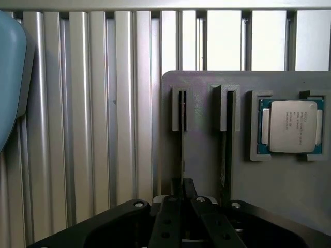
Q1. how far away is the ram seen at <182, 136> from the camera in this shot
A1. 15.5 centimetres.

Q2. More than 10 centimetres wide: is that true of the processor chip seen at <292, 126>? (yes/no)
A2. No.

